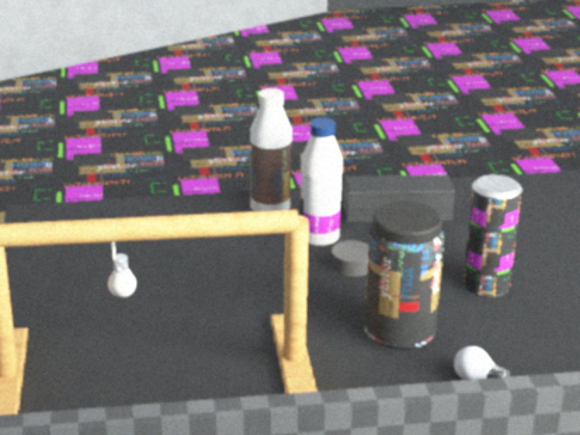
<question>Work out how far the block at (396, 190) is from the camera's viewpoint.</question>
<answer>about 1.47 m</answer>
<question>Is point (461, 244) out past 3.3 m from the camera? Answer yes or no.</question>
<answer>no</answer>
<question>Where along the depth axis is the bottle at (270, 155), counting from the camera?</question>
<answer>about 1.46 m</answer>
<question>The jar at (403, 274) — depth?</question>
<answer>about 1.19 m</answer>
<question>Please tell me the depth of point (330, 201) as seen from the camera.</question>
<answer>about 1.41 m</answer>
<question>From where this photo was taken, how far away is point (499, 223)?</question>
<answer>about 1.29 m</answer>
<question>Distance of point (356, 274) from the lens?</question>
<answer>about 1.37 m</answer>
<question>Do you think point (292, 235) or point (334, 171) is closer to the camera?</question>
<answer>point (292, 235)</answer>
